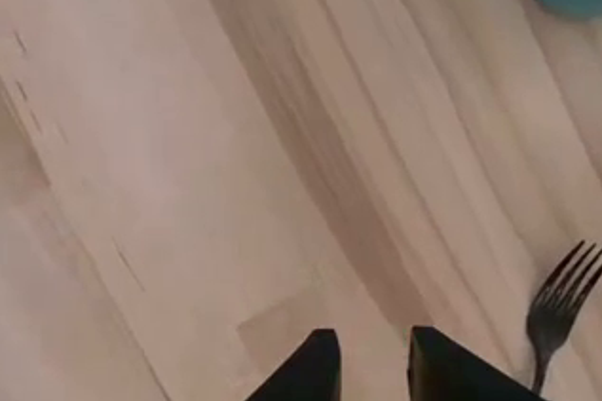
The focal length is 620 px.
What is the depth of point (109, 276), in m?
0.306
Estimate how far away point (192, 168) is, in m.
0.308
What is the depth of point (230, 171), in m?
0.310
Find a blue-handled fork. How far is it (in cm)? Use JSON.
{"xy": [563, 295], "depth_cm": 33.2}
